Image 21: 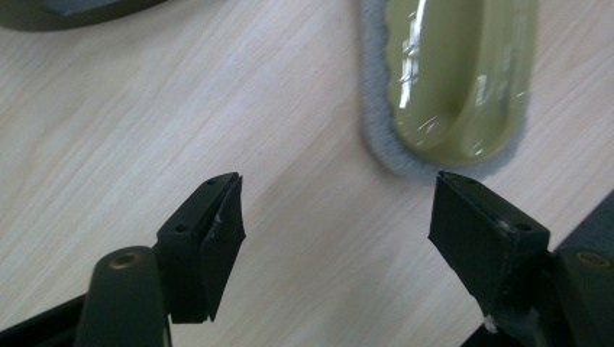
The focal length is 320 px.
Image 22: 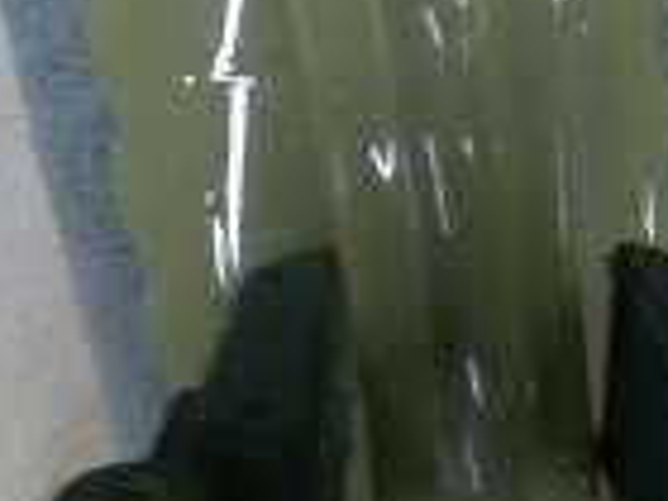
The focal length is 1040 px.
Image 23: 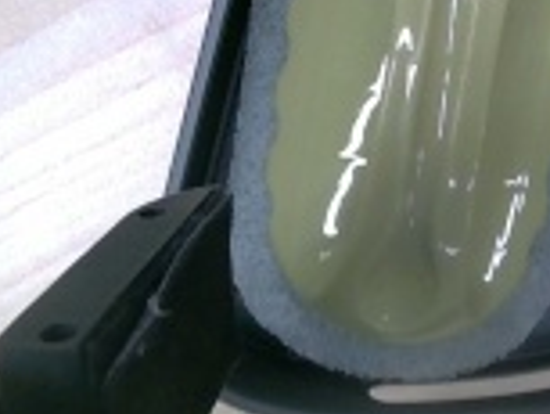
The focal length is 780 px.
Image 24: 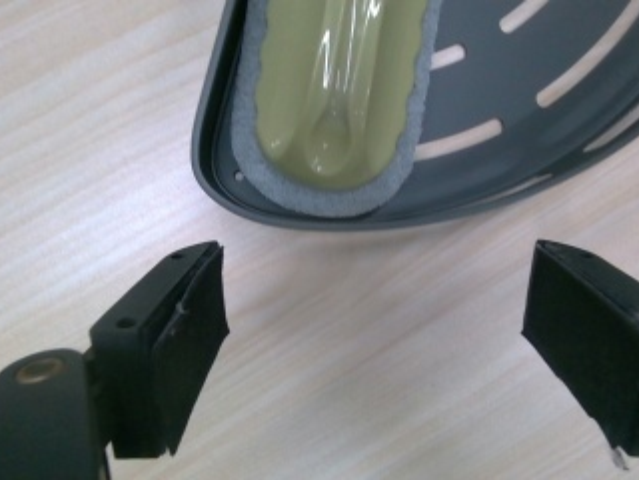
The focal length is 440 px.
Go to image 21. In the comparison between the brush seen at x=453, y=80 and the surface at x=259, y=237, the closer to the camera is the brush seen at x=453, y=80.
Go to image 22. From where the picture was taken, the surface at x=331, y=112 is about 93 millimeters away.
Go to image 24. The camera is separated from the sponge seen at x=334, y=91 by 161 millimeters.
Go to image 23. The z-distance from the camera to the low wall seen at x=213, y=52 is 161 millimeters.
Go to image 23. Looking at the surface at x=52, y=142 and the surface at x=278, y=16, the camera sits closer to the surface at x=278, y=16.
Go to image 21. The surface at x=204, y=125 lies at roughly 158 millimeters from the camera.
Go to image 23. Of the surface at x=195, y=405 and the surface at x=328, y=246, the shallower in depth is the surface at x=195, y=405.
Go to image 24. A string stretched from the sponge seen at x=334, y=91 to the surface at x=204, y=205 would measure 82 millimeters.
